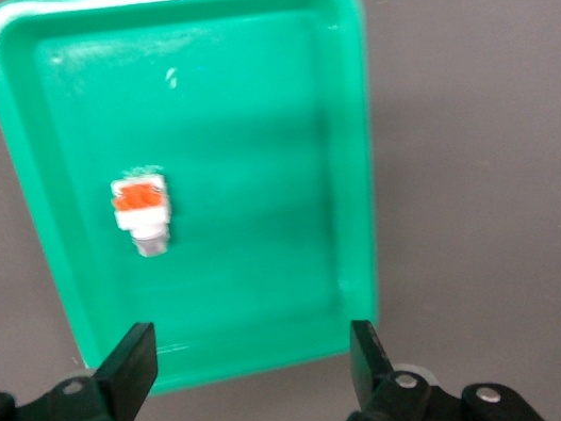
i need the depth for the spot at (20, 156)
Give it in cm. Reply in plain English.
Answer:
The spot at (20, 156) lies at roughly 28.6 centimetres from the camera.
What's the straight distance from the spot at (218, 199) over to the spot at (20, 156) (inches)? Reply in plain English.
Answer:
The spot at (20, 156) lies at a distance from the spot at (218, 199) of about 5.9 inches.
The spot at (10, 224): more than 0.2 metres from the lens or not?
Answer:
yes
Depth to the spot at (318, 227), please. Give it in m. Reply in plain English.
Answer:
Relative to the camera, the spot at (318, 227) sits at a depth of 0.379 metres.
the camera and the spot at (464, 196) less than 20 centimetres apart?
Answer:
no
